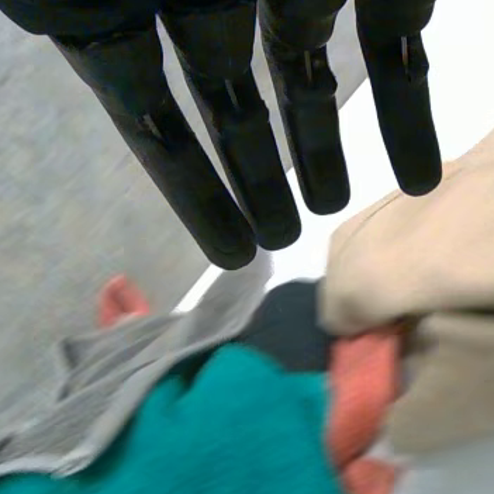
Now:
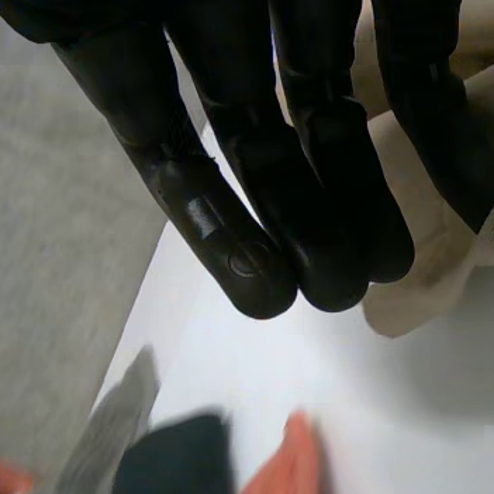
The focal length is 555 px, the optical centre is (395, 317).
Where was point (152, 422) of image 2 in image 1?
[268, 287]
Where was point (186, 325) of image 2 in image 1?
[307, 231]
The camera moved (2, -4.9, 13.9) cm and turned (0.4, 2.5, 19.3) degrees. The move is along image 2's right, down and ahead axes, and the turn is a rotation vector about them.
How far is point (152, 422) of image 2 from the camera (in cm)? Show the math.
Same point in image 1: (268, 287)
Lens distortion: small
With the camera's turn undone = (268, 287) rotated by (-0.4, -2.5, -19.3) degrees = (241, 339)
Shift in x = 241 - 152 = 89 px
Pixels from centre = 241 - 395 = -154 px
Depth = (focal length * move right - pixels from centre * move ahead) / shift = (555 * 2 - (-154) * 13.9) / 89 = (1110 - (-2140.6)) / 89 = 3250.6 / 89 = 36.5 cm
